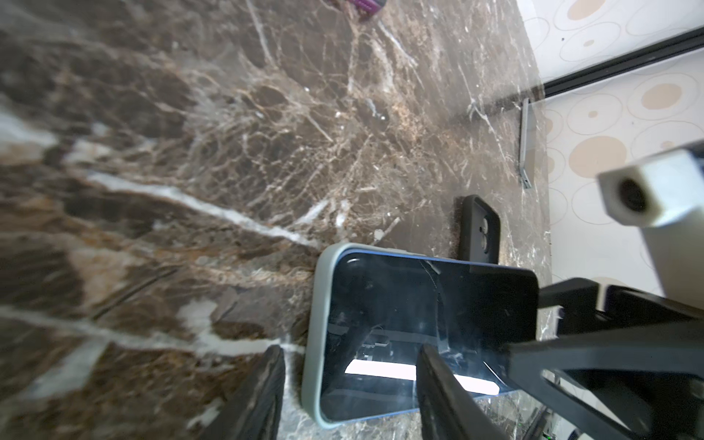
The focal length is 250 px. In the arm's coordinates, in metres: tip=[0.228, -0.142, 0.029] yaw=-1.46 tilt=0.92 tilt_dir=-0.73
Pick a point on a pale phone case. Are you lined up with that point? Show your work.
Pale phone case: at (318, 323)
Where the gripper would land, going straight down: (325, 351)
Gap right in the picture ≈ -0.001 m
Gap up in the picture ≈ 0.010 m
Picture right, in the arm's axes = (cos(yaw), sin(yaw)) = (cos(-1.46), sin(-1.46)) = (0.111, -0.994)
Picture up, in the arm's axes = (-sin(yaw), cos(yaw)) = (0.994, 0.111)
Move = gap right · picture right + gap up · picture up = -0.001 · (0.111, -0.994) + 0.010 · (0.994, 0.111) = (0.010, 0.002) m
Target = tip + move = (0.228, -0.142) + (0.010, 0.002) = (0.238, -0.140) m
Distance to move = √(0.010² + 0.002²) = 0.010 m
Lined up (within 0.02 m)? 0.010 < 0.02, so yes
